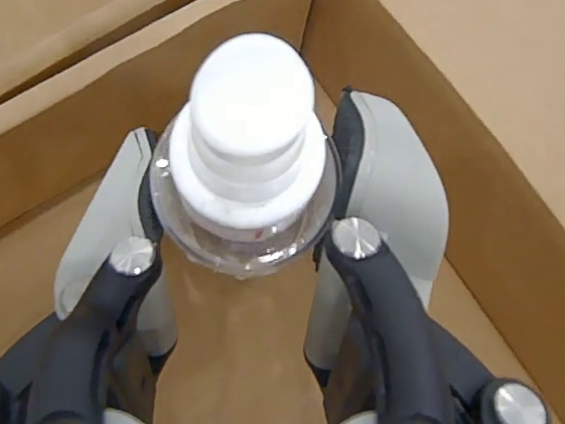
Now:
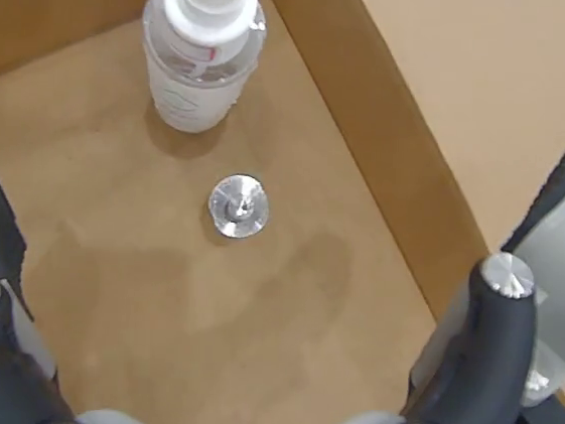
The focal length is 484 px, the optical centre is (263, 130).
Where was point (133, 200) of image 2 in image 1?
[182, 380]
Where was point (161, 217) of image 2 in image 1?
[220, 397]
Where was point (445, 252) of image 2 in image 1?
out of view
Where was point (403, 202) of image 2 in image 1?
[544, 345]
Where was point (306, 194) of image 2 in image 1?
hidden
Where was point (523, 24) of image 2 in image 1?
out of view
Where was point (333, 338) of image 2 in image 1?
out of view
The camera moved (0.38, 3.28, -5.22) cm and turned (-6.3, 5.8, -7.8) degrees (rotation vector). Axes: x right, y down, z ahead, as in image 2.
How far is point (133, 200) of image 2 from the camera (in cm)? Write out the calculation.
Match in image 1: (182, 380)
Lens distortion: small
With the camera's turn undone = (182, 380) rotated by (6.3, -5.8, 7.8) degrees = (107, 305)
Shift in y = 305 - 200 = 105 px
Pixels from centre = 305 - 130 = 175 px
Depth = (focal length × move down - pixels from centre × move ahead) / shift = (484 × 3.28 - 175 × (-5.22)) / 105 = (1587.52 - (-913.5)) / 105 = 2501.02 / 105 = 23.8 cm
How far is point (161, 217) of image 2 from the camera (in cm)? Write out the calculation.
Match in image 1: (220, 397)
Lens distortion: small
With the camera's turn undone = (220, 397) rotated by (6.3, -5.8, 7.8) degrees = (142, 324)
Shift in y = 324 - 217 = 107 px
Pixels from centre = 324 - 130 = 194 px
Depth = (focal length × move down - pixels from centre × move ahead) / shift = (484 × 3.28 - 194 × (-5.22)) / 107 = (1587.52 - (-1012.68)) / 107 = 2600.2 / 107 = 24.3 cm
